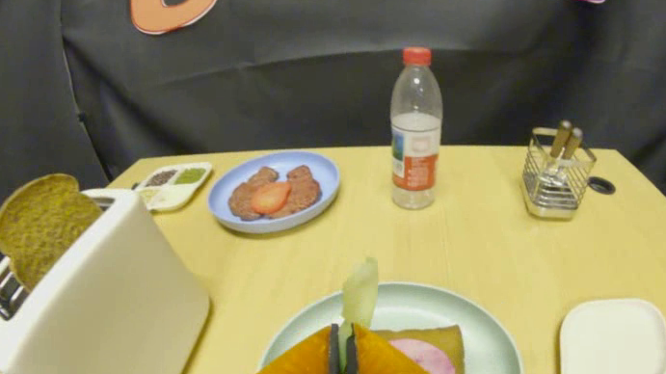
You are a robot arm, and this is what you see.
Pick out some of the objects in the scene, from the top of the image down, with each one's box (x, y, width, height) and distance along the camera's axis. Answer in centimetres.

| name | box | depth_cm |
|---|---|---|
| clear plastic bottle | [390, 47, 52, 162] | 33.3 |
| metal wire basket | [522, 127, 75, 93] | 35.7 |
| blue plate | [207, 150, 133, 84] | 49.7 |
| brown meat patty | [269, 165, 52, 54] | 44.7 |
| brown meat patty | [228, 167, 51, 54] | 43.5 |

